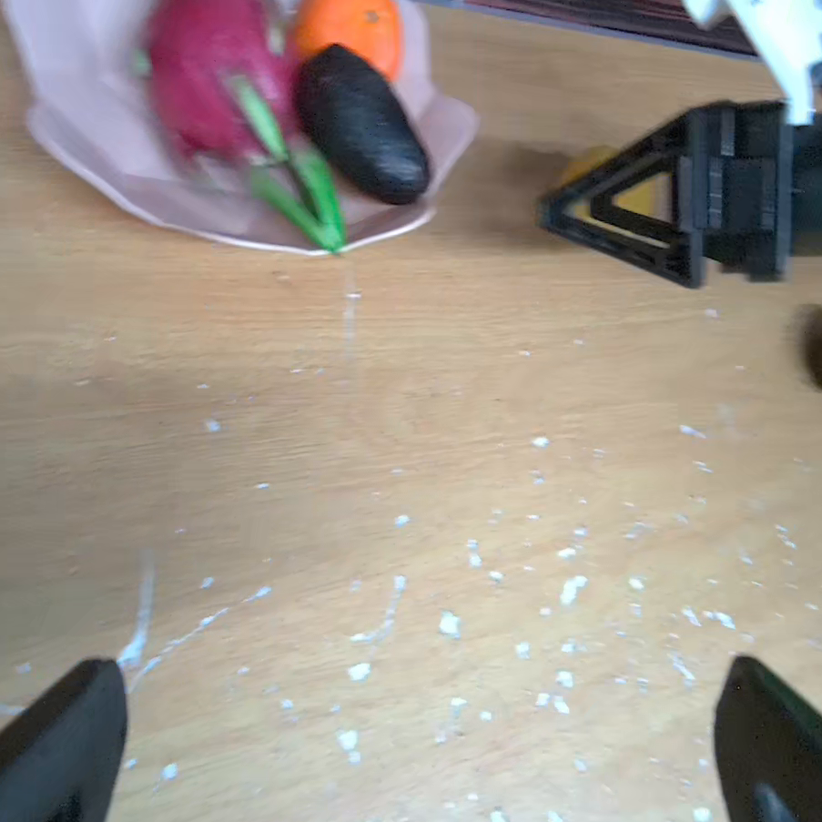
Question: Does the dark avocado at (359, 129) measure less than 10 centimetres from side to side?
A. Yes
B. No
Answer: A. Yes

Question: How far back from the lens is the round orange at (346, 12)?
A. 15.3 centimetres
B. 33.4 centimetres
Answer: B. 33.4 centimetres

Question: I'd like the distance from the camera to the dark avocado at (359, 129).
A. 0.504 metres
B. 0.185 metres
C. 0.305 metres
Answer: C. 0.305 metres

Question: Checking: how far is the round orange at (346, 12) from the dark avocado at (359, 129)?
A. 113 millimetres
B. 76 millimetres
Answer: B. 76 millimetres

